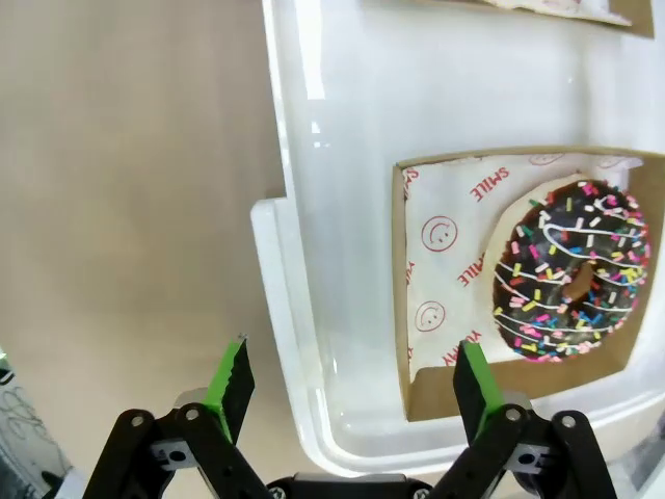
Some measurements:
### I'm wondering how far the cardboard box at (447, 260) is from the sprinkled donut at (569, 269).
0.060 m.

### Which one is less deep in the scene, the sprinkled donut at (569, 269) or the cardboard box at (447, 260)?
The sprinkled donut.

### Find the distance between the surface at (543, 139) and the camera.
0.157 m.

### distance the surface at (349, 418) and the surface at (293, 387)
0.058 m.

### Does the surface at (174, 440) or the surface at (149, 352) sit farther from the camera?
The surface at (149, 352).

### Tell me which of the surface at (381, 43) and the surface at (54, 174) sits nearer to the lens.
The surface at (381, 43).

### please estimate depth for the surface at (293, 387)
0.181 m.

